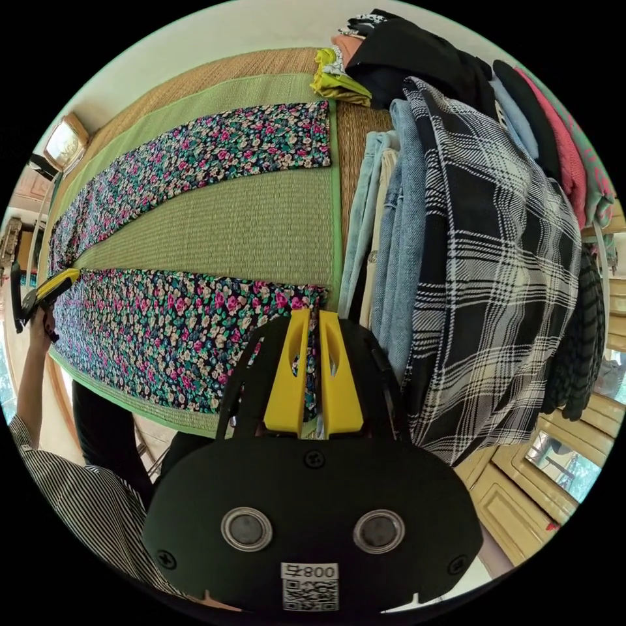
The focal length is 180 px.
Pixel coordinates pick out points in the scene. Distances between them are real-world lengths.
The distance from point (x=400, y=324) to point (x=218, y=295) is one hundred ninety-two millimetres.
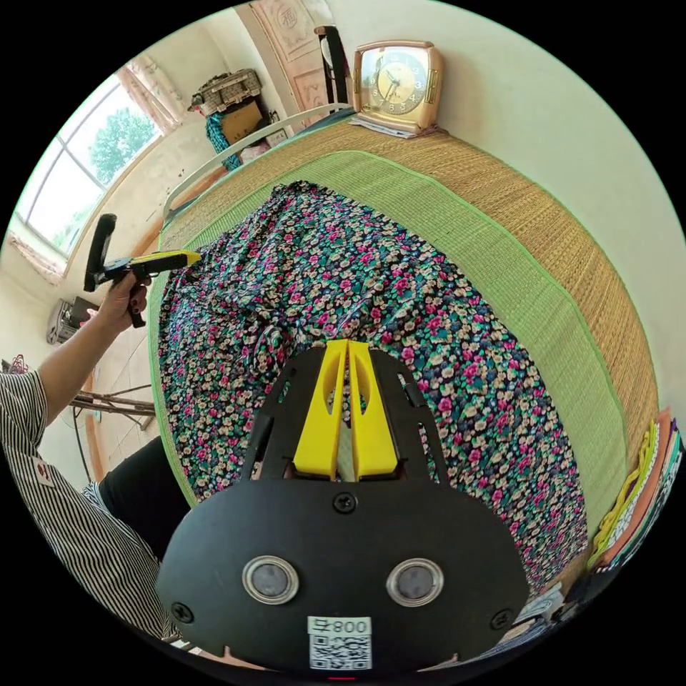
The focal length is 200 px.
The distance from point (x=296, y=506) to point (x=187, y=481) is two hundred ninety-five millimetres.
